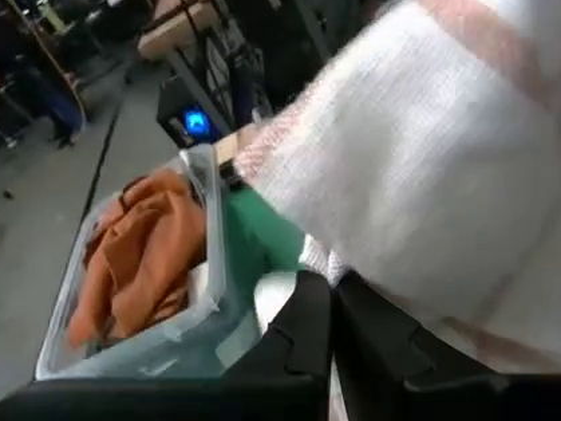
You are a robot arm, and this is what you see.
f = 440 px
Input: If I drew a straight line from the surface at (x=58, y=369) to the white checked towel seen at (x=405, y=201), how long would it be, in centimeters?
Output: Estimated: 36.8 centimeters.
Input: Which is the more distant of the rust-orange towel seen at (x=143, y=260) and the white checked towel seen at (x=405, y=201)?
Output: Looks like the rust-orange towel.
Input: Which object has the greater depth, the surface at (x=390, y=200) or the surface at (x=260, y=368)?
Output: It's the surface at (x=390, y=200).
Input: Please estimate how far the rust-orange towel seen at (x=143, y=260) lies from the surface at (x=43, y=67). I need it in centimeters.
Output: It's about 465.8 centimeters.
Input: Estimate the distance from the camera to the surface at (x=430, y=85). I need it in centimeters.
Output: Close to 10.5 centimeters.
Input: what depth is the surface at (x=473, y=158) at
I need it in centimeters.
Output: It's 10.4 centimeters away.
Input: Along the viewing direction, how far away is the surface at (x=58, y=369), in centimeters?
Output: 36.6 centimeters or so.
